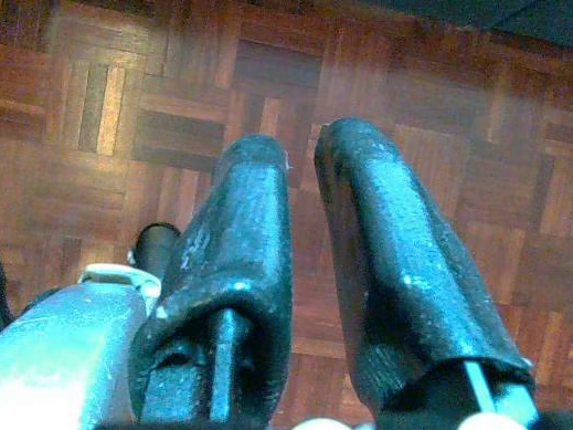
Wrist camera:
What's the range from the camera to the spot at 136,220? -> 669 millimetres
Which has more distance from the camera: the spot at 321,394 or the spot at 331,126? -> The spot at 321,394
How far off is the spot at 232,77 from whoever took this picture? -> 666 millimetres
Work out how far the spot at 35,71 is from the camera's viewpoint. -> 636 millimetres
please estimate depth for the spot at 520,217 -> 756 millimetres
